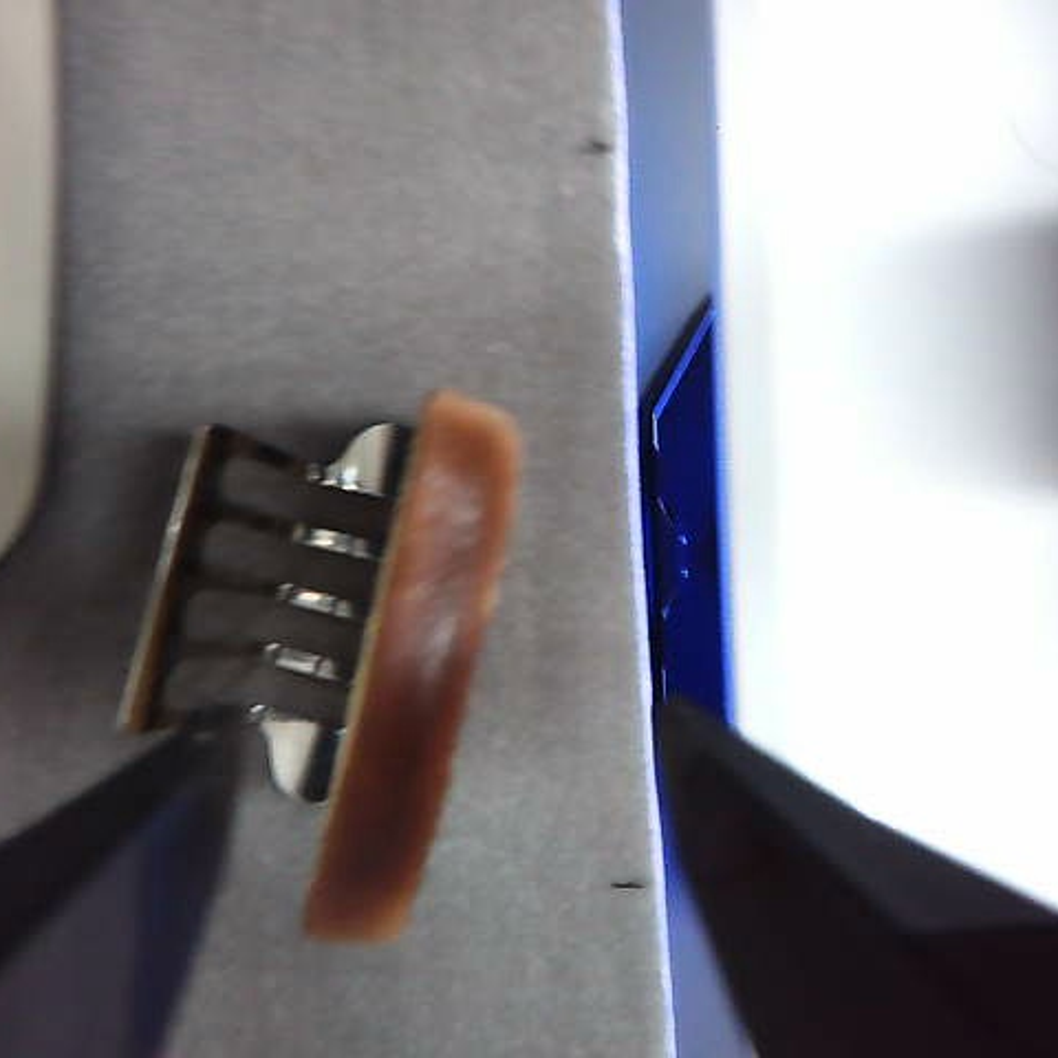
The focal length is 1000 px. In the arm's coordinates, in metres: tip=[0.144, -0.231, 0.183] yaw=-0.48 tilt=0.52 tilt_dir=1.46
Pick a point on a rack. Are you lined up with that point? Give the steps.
Rack: at (247, 618)
Spot straight below the gripper: (579, 700)
Offset right in the image ≈ -0.102 m
Offset up in the image ≈ 0.026 m
Image right, in the arm's axes = (cos(yaw), sin(yaw)) = (cos(-0.48), sin(-0.48)) = (0.887, -0.462)
Image up, in the arm's axes = (-sin(yaw), cos(yaw)) = (0.462, 0.887)
Move = offset right * image right + offset up * image up = -0.102 * (0.887, -0.462) + 0.026 * (0.462, 0.887) = (-0.078, 0.070) m
New position = tip + move = (0.144, -0.231) + (-0.078, 0.070) = (0.066, -0.161) m
Distance to move = sqrt((-0.078)^2 + 0.070^2) = 0.105 m
Lined up (within 0.02 m)? 0.105 >= 0.02, so no
